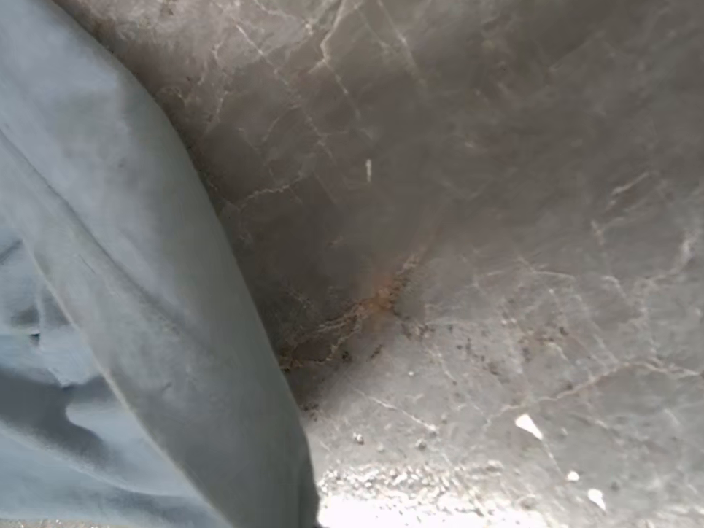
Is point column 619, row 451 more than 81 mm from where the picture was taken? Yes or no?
yes

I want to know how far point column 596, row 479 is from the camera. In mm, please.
145

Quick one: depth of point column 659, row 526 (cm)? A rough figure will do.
14

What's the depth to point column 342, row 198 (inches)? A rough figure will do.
6

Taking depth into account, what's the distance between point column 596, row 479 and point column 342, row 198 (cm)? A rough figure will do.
11

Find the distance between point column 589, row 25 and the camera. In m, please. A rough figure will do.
0.13

